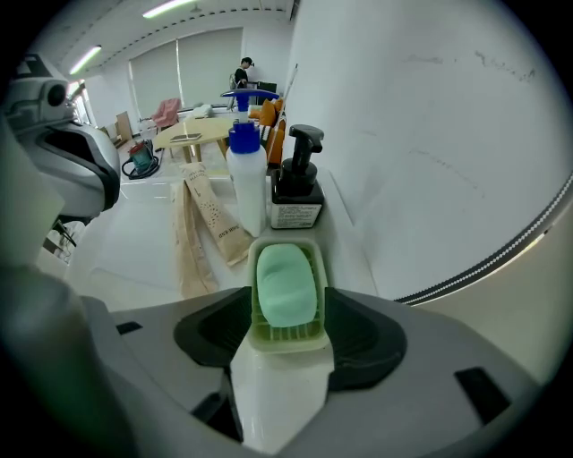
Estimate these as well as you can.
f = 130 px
dist the soap dish near (285,337) to point (325,141) ... 34 centimetres
dist the blue pump near (243,138) to the dark pump bottle near (295,196) ... 9 centimetres
dist point (292,263) to point (206,228) ... 14 centimetres
